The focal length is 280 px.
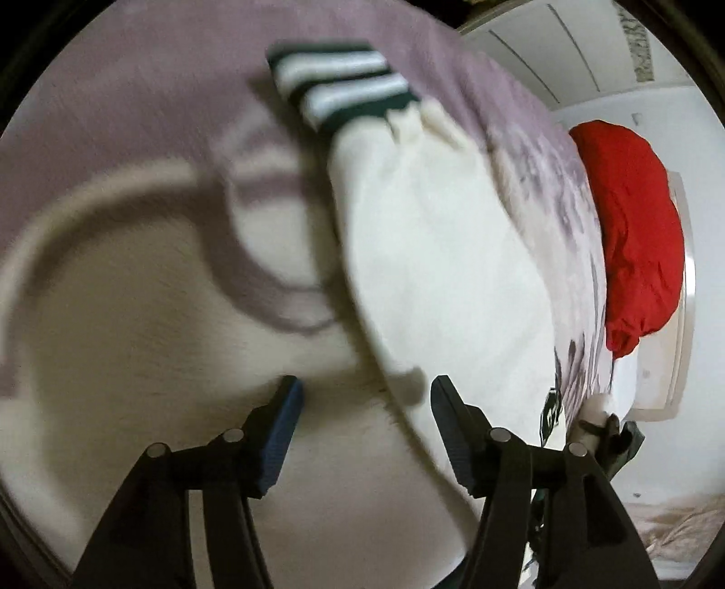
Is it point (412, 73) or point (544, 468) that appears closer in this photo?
point (544, 468)

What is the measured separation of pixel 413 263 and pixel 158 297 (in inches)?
4.58

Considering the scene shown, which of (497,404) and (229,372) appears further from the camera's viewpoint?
(497,404)

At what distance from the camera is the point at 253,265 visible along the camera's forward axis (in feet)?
0.340

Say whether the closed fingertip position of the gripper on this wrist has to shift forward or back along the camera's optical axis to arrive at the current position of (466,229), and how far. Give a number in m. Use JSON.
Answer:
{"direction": "forward", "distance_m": 0.035}

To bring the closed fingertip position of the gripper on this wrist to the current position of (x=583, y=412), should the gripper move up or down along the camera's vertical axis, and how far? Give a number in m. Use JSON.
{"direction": "down", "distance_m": 0.185}

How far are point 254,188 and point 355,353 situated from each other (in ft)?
0.283

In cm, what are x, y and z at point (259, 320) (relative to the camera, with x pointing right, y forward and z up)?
(-4.2, 10.5, -0.5)

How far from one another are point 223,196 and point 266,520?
14.8 centimetres

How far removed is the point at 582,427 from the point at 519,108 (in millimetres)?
572

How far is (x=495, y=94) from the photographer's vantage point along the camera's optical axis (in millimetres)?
231

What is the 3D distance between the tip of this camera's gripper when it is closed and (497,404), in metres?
0.125

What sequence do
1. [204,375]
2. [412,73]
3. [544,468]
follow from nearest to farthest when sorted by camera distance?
1. [544,468]
2. [204,375]
3. [412,73]

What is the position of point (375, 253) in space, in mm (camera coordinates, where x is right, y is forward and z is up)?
(5, 123, 24)

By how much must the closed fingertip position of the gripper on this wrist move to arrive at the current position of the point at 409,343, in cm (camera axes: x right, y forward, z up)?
(2.3, 0.5, 1.7)

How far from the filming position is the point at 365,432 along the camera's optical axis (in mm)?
130

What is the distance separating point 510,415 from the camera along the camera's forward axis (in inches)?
7.88

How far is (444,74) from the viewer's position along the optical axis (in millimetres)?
176

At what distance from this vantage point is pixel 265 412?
0.284 feet

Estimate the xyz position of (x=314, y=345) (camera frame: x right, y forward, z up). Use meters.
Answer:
(-0.021, 0.117, -0.016)

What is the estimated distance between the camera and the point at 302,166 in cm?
11.1

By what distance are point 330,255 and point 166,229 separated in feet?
0.238

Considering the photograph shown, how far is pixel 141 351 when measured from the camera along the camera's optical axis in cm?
8.0

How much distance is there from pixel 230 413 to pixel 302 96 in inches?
5.61

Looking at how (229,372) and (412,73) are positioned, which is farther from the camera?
(412,73)

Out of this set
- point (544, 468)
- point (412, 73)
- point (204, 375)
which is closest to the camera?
point (544, 468)

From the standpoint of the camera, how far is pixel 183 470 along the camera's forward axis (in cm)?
5.9
